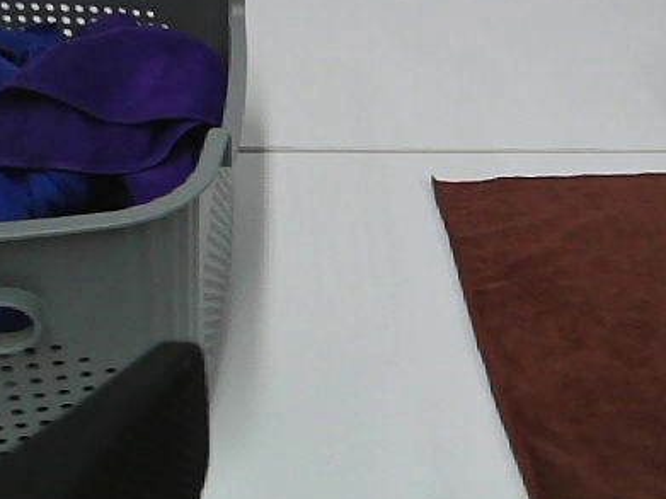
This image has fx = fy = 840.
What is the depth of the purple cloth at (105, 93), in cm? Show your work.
Real size ≈ 10.3 cm
Edges: (86, 172), (123, 19)
Size in pixels = √((123 − 86)² + (172 − 19)²) = 157 px
Distance = focal length × real size ÷ size in pixels = 840 × 10.3 ÷ 157 = 55.1 cm
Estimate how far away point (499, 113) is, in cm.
81.4
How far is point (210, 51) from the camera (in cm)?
58.9
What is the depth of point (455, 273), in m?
0.62
